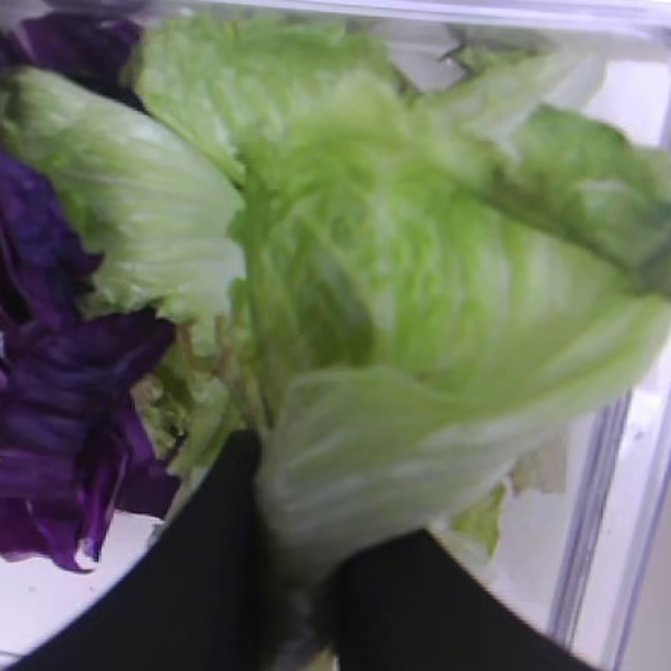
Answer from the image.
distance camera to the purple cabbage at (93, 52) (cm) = 14.4
